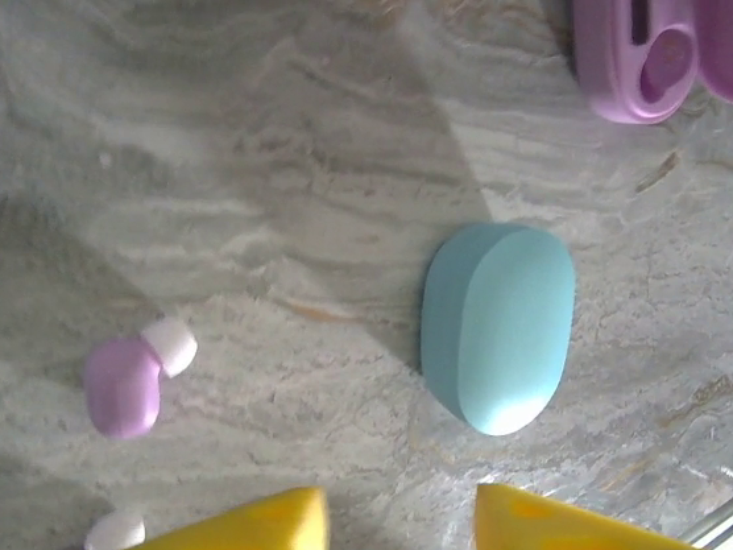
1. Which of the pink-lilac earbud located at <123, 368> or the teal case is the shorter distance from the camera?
pink-lilac earbud
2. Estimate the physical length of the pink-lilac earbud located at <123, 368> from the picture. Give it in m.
0.027
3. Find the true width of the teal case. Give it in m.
0.043
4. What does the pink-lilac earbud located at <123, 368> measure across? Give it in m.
0.016
